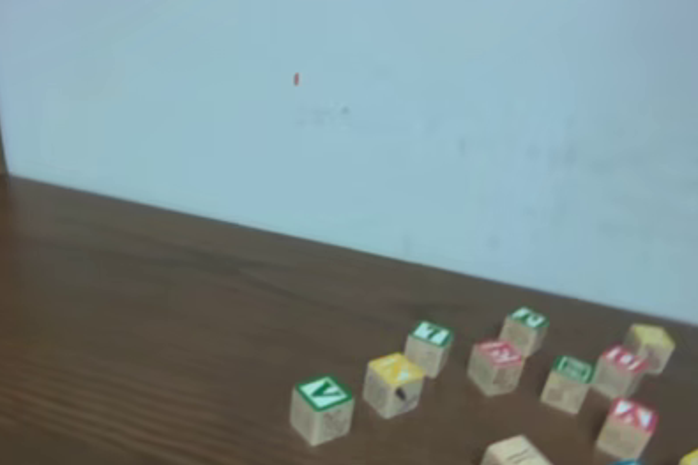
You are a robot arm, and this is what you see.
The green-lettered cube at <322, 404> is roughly 45 mm across.
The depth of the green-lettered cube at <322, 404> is 369 mm.
